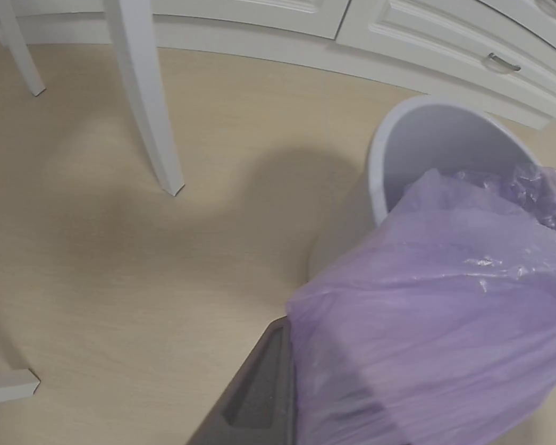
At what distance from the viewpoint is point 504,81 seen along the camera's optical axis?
0.49m

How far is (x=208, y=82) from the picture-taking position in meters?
0.48

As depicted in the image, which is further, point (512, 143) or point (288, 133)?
point (288, 133)

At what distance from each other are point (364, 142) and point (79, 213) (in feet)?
1.61

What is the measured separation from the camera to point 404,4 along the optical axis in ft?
1.20

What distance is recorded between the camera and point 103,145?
0.39 metres

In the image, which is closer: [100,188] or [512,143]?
[512,143]

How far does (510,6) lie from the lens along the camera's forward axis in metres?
0.31

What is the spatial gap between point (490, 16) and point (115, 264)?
30.11 inches

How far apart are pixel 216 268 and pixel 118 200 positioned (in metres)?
0.17

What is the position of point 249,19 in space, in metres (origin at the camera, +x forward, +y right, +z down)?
(0.421, -0.058, -0.368)

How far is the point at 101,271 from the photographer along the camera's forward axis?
1.095ft

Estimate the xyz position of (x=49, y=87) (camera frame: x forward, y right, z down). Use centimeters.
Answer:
(41.0, -45.9, -24.4)

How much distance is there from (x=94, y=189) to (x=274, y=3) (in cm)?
42.9

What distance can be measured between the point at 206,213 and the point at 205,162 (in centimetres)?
8.5

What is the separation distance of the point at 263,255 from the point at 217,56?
1.388 feet

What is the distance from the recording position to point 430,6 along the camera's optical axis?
1.169 feet

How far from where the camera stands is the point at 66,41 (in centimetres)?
44.4

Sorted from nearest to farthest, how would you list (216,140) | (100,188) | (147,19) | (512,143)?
(147,19) → (512,143) → (100,188) → (216,140)

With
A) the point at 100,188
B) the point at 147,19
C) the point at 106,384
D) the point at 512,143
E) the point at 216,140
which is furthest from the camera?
the point at 216,140

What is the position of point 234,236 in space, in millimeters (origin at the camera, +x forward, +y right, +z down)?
(384, -61, 20)

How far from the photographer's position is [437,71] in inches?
20.02

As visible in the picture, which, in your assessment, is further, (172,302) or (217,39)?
(217,39)
